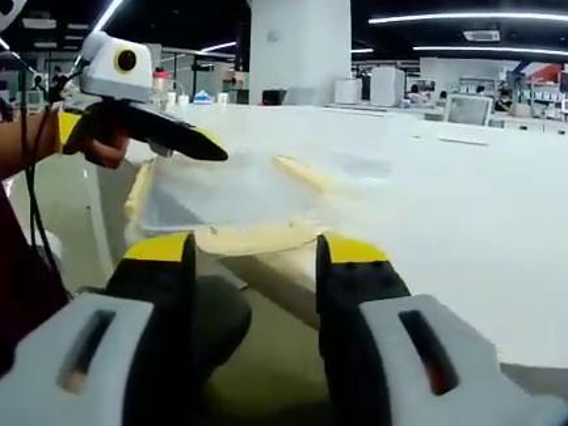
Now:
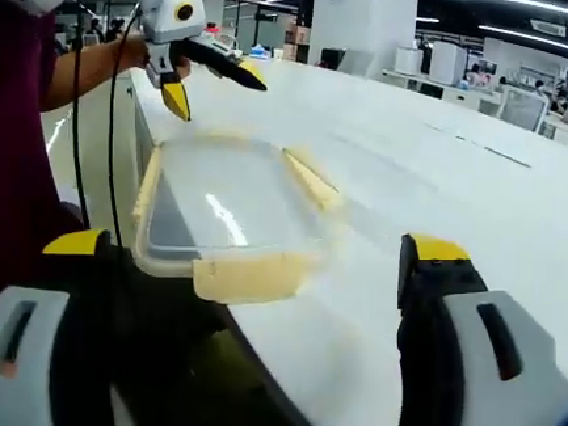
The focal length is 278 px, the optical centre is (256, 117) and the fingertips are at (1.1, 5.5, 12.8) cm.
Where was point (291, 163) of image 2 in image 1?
[282, 162]
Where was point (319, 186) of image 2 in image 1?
[314, 174]
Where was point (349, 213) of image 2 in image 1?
[344, 192]
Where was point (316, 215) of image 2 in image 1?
[317, 196]
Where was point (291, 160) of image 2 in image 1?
[282, 160]
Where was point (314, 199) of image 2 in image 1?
[311, 184]
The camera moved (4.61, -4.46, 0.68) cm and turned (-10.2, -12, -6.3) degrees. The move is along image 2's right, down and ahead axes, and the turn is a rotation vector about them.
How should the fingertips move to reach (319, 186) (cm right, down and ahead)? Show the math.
Same point in image 1: (314, 174)
Lens distortion: small
Corrected for the turn = (314, 174) rotated by (10.2, 12, 6.3) degrees = (372, 135)
Shift in x = 372 − 319 = 53 px
Pixels from centre = 372 − 256 = 116 px
Depth = (focal length × move right − pixels from centre × move ahead) ÷ shift = (278 × 4.61 − 116 × 0.68) ÷ 53 = (1281.58 − 78.88) ÷ 53 = 1202.7 ÷ 53 = 22.7 cm
Right of the camera ≈ 5.3 cm
Down from the camera ≈ 5.9 cm
Offset = (right, down, depth) − fingertips = (5.3, 5.9, 22.7) − (1.1, 5.5, 12.8) = (4.2, 0.4, 9.9) cm
Between the fingers? no
